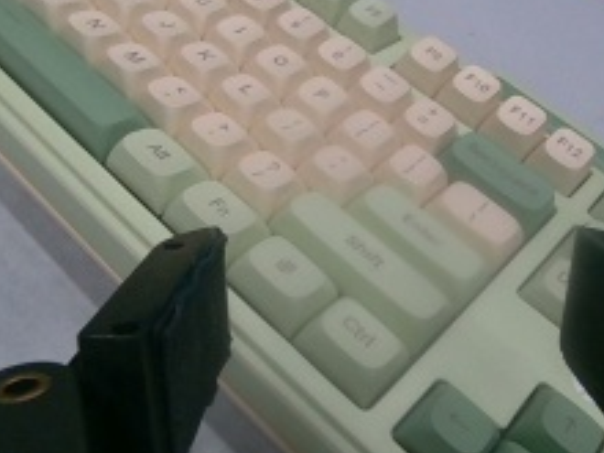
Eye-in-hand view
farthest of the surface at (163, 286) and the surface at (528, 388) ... surface at (528, 388)
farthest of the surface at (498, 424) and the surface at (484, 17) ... surface at (484, 17)
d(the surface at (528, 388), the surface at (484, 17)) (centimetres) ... 24.4
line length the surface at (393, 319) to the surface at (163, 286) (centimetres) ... 7.4
